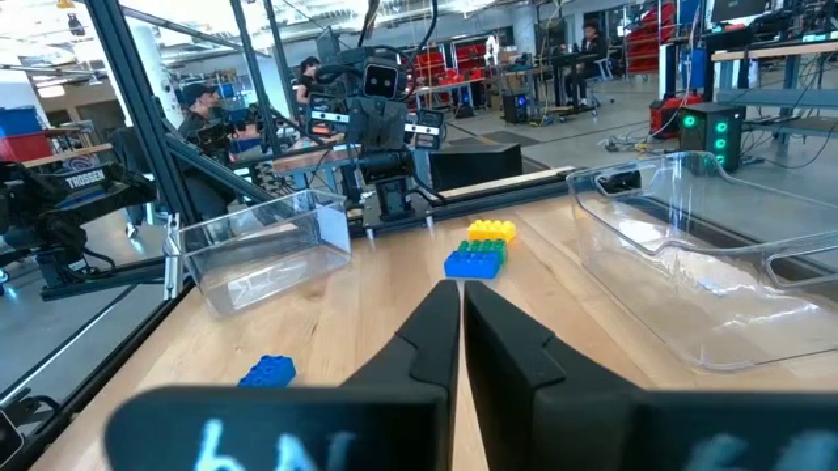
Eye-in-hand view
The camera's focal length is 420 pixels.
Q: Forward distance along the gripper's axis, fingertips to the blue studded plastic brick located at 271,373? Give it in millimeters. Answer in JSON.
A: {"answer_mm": 220}
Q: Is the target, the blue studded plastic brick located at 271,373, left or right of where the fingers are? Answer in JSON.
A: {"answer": "left"}
